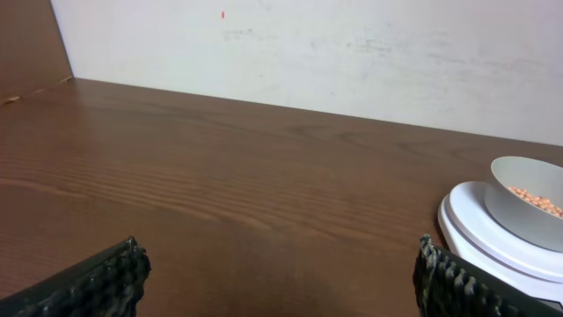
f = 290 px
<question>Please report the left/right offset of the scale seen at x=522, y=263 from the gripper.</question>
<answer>Right: 233 mm.</answer>
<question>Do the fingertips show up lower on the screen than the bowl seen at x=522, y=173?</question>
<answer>Yes.</answer>
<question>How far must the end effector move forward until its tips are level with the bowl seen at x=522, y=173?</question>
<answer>231 mm.</answer>
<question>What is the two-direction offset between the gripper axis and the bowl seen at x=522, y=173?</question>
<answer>Right: 292 mm, down: 95 mm.</answer>
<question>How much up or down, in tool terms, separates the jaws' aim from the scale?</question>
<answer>Down: 140 mm.</answer>
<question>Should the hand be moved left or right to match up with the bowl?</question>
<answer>Right.</answer>
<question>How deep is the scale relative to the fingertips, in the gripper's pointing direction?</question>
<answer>132 mm.</answer>
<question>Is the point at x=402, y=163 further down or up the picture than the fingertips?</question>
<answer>Up.</answer>
